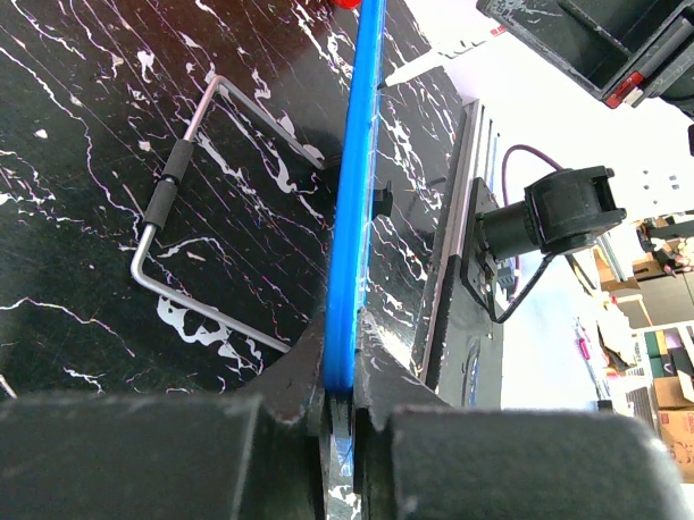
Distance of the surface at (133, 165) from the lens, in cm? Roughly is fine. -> 23cm
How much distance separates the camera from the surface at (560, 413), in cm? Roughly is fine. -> 3cm
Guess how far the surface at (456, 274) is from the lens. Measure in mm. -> 472mm
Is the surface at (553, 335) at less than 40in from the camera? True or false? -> true
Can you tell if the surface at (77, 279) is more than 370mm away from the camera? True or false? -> false
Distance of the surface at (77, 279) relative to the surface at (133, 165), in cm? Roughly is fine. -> 7cm
